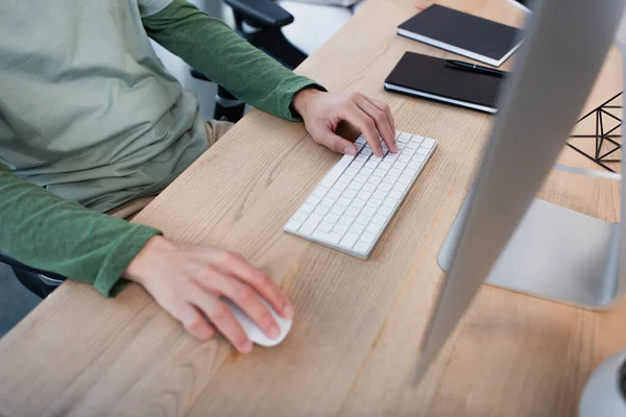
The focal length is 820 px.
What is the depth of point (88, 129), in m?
1.156
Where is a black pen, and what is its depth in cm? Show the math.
Position in the image: (477, 68)
Edges: (446, 60), (507, 74)
Span in pixels = sqrt((507 - 446)^2 + (74 - 60)^2) = 63 px
Real span: about 10.0 cm
Depth = focal length * real span / span in pixels = 820 * 10.0 / 63 = 130.2 cm
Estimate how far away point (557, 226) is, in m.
1.019
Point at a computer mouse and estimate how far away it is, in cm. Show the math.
Position in the image: (256, 328)
Edges: (223, 300), (285, 337)
Span in pixels = sqrt((285 - 223)^2 + (337 - 300)^2) = 72 px
Real span: about 7.8 cm
Depth = focal length * real span / span in pixels = 820 * 7.8 / 72 = 88.8 cm
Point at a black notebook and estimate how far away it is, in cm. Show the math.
Position in the image: (463, 34)
Edges: (404, 22), (519, 47)
Span in pixels = sqrt((519 - 404)^2 + (47 - 22)^2) = 118 px
Real span: about 20.2 cm
Depth = focal length * real span / span in pixels = 820 * 20.2 / 118 = 140.4 cm
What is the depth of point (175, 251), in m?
0.933
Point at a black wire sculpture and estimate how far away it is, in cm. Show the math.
Position in the image: (602, 133)
Edges: (599, 165), (608, 99)
Span in pixels = sqrt((608 - 599)^2 + (165 - 99)^2) = 67 px
Real span: about 9.6 cm
Depth = focal length * real span / span in pixels = 820 * 9.6 / 67 = 117.5 cm
